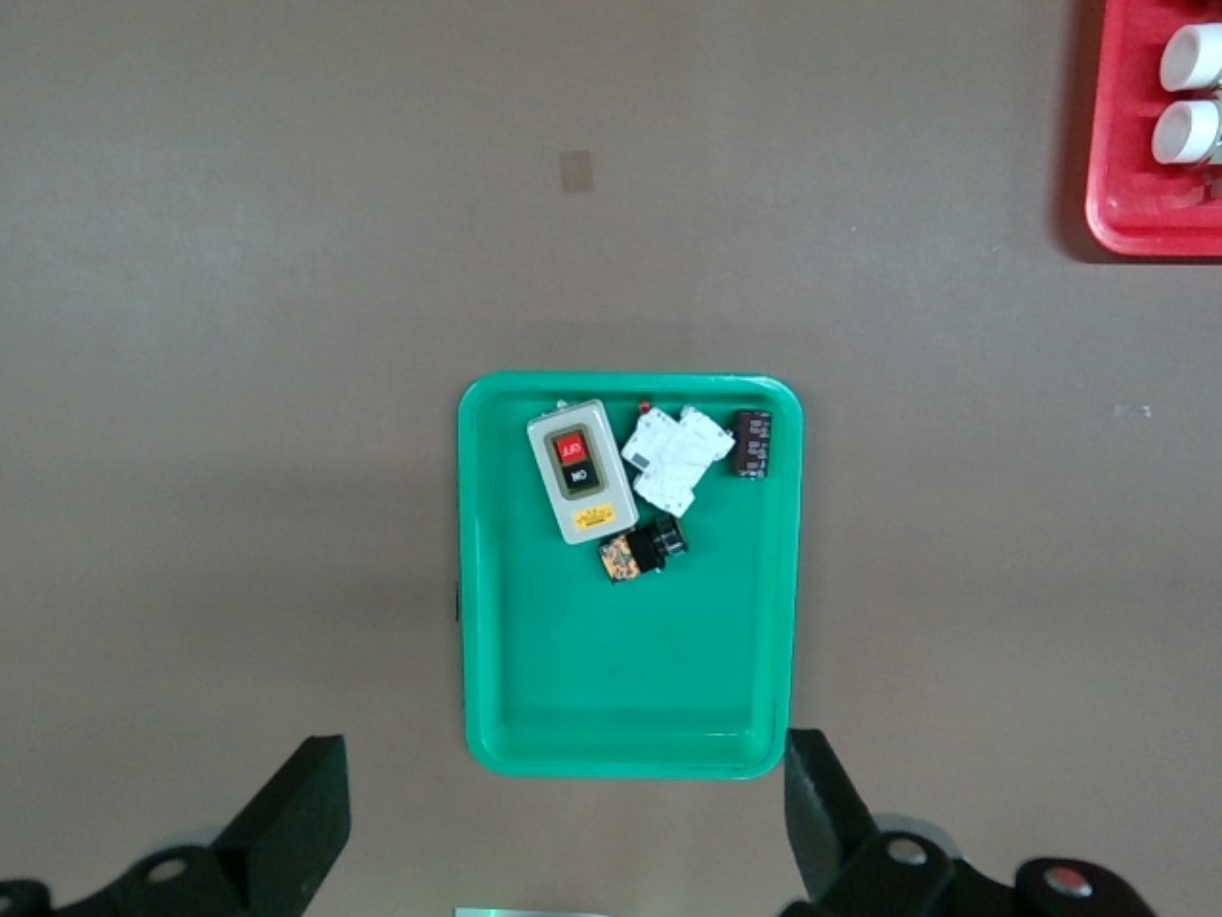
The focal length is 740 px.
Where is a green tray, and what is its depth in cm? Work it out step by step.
Location: (659, 673)
Edge pixels: (625, 777), (631, 374)
Span in pixels = √((631 − 625)² + (777 − 374)²) = 403 px
True span ≈ 32.9 cm
Distance = focal length × true span ÷ span in pixels = 740 × 32.9 ÷ 403 = 60.4 cm
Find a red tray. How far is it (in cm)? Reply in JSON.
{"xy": [1148, 209], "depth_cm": 55.1}
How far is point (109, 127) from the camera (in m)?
0.554
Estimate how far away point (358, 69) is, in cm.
54.4
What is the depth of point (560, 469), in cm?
54.3
